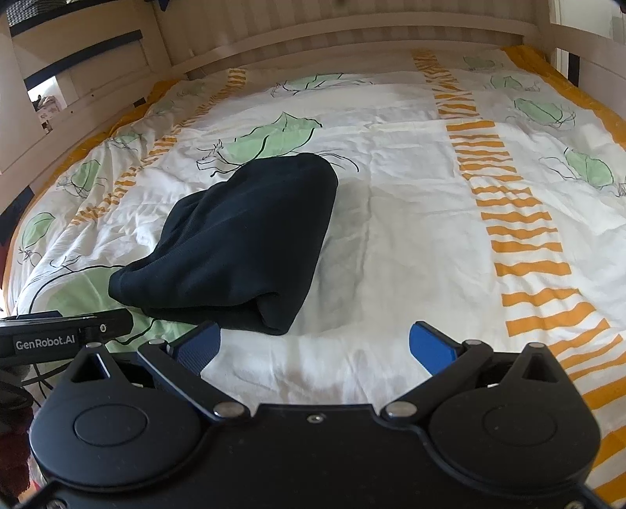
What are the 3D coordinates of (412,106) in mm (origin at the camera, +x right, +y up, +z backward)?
(221, 344, -578)

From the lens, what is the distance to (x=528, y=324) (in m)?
0.20

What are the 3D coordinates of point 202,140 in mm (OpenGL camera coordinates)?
(-318, 324, -722)

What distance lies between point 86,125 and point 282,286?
124.1cm

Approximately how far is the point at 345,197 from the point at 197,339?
308mm

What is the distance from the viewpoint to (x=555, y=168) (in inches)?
12.78

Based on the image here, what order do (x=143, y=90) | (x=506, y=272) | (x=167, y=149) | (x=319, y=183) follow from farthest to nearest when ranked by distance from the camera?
(x=143, y=90)
(x=167, y=149)
(x=319, y=183)
(x=506, y=272)

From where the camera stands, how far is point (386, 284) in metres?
0.26

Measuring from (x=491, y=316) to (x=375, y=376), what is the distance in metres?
0.11

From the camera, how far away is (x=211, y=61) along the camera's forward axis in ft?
3.84

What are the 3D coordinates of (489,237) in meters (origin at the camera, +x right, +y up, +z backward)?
(0.186, 0.021, -0.274)

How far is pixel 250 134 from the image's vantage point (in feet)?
2.20

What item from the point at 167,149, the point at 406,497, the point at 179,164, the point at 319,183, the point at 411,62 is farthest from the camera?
the point at 411,62

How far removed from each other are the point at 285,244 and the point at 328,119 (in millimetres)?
495

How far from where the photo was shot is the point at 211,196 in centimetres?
34.9

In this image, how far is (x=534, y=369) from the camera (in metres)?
0.07

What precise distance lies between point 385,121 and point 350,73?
0.51 m

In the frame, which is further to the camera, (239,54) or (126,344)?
(239,54)

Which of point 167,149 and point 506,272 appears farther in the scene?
point 167,149

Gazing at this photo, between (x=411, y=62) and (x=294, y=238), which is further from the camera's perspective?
(x=411, y=62)

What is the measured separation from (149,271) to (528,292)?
35.5cm

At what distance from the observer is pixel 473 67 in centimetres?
77.0

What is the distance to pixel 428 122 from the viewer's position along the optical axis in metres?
0.49
